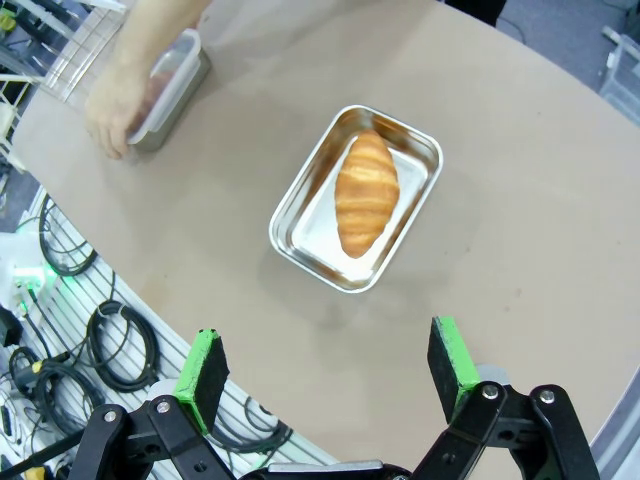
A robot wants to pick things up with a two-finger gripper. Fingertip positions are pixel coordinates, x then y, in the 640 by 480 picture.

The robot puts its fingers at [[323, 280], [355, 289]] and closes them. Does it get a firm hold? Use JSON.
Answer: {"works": false, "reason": "too_narrow"}

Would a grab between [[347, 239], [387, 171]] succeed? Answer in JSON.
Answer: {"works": false, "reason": "too_narrow"}

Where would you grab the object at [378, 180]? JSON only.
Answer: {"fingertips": [[331, 208], [403, 175]]}

